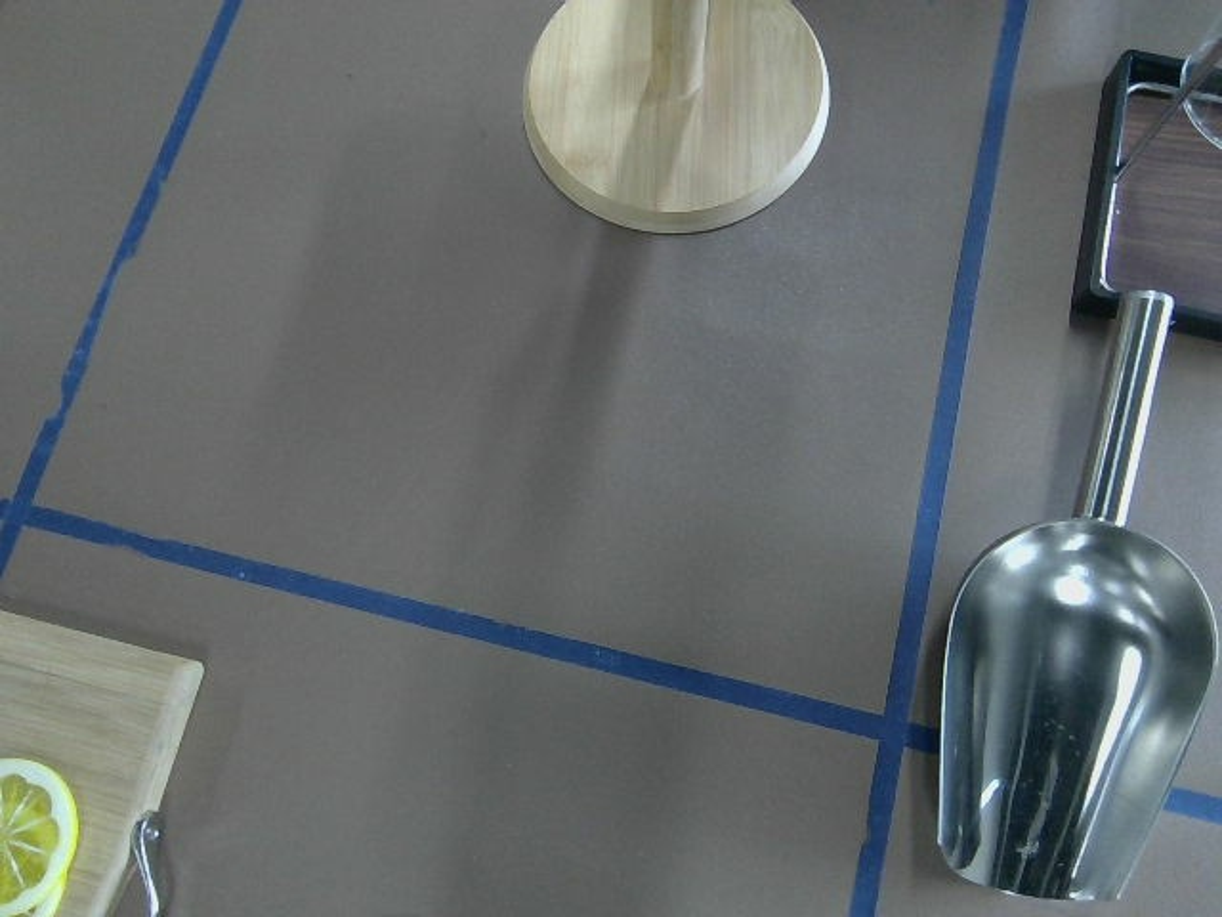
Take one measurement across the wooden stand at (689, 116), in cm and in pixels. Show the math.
Actual size ≈ 14.8 cm
Opposite edges: (526, 116), (827, 116)
Size in pixels = 827 − 526 = 301 px
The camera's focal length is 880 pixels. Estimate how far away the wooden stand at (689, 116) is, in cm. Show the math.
Depth = focal length × actual size / size in pixels = 880 × 14.8 / 301 = 43.3 cm
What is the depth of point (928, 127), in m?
0.435
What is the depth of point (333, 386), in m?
0.414
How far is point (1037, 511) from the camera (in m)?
0.386
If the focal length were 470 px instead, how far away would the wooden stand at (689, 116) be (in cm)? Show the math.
Depth = focal length × actual size / size in pixels = 470 × 14.8 / 301 = 23.1 cm
